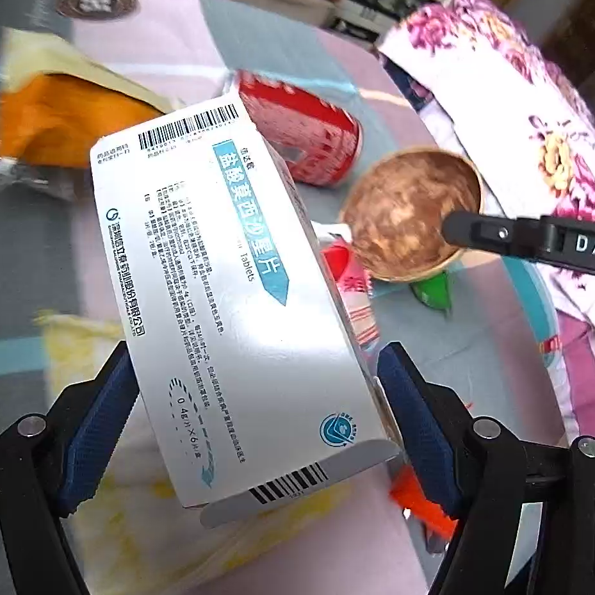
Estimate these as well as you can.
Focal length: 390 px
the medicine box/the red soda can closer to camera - The medicine box.
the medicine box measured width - 2.1in.
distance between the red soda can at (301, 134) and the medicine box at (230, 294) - 6.2in.
